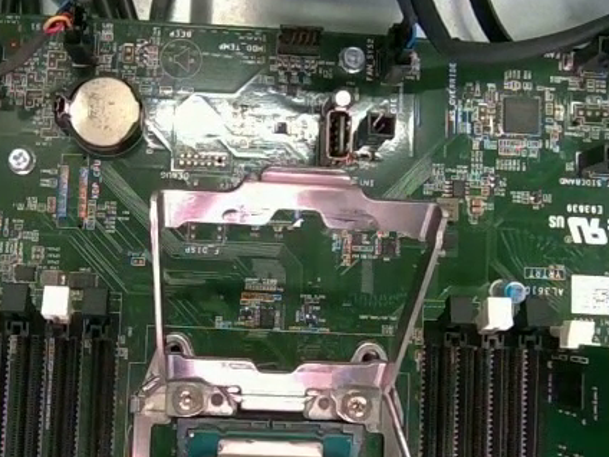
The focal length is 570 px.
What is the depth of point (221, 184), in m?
0.166
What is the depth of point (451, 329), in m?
0.152
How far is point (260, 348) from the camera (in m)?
0.162
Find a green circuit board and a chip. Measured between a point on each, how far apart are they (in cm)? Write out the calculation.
Green circuit board: at (484, 142), depth ≈ 16.9 cm
Chip: at (519, 108), depth ≈ 16.9 cm
Difference in the image plane ≈ 1.5 cm
Depth difference = 16.9 − 16.9 = 0.0 cm
Straight-line distance = √(difference in the image plane² + depth difference²) = √(1.5² + 0.0²) = 1.5 cm
